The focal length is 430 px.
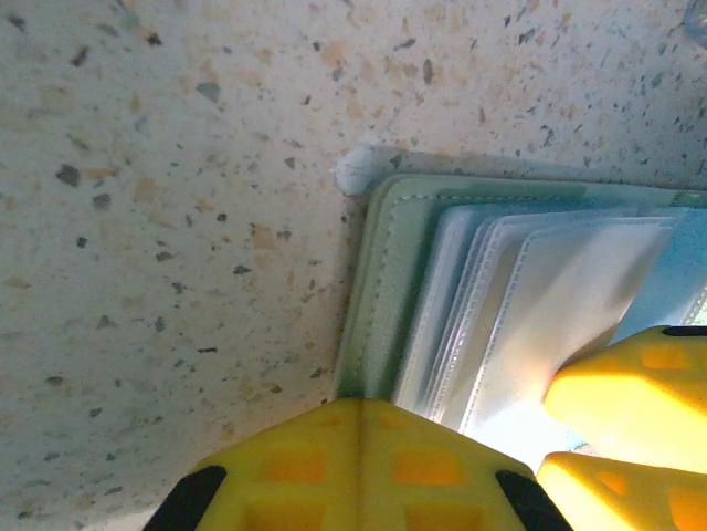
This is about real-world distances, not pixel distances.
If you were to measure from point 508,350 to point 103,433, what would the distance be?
0.09 metres

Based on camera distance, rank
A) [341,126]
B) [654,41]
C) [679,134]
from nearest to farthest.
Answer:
[341,126]
[654,41]
[679,134]

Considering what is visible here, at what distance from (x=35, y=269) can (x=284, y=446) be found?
0.04m

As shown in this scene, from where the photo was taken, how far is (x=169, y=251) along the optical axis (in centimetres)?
6.1

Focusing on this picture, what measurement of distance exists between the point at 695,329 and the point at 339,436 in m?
0.11

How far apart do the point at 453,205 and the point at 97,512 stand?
8.5cm

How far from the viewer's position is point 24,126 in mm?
47

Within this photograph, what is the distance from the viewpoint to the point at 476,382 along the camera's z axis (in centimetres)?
10.4

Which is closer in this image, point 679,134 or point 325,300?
point 325,300

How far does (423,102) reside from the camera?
72 mm

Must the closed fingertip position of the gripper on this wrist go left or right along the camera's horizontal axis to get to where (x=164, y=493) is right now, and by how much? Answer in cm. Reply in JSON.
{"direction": "left", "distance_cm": 3.7}

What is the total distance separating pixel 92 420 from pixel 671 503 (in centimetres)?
10.2

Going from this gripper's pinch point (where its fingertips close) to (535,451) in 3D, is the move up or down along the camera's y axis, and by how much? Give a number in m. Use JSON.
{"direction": "down", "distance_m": 0.029}

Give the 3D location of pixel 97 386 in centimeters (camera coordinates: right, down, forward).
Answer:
(-3.9, 1.8, 6.5)

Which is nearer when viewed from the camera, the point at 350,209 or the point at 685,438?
the point at 350,209

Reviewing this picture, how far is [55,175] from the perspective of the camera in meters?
0.05

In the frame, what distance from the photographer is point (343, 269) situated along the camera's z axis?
0.08 m

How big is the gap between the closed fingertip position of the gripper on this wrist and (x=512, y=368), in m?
0.04

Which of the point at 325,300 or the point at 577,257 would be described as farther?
the point at 577,257

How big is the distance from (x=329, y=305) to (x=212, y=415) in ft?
0.10

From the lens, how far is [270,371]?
8.0 centimetres

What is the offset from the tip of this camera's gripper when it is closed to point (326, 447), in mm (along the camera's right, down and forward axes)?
(-6, -4, -23)

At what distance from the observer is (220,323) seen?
7.1cm

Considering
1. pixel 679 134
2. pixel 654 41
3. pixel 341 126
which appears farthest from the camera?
pixel 679 134

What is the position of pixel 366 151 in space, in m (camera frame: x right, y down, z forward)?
(0.002, -0.019, 0.070)

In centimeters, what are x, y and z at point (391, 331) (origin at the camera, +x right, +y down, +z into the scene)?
(0.8, 1.3, 8.7)

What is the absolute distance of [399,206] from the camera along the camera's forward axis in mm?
74
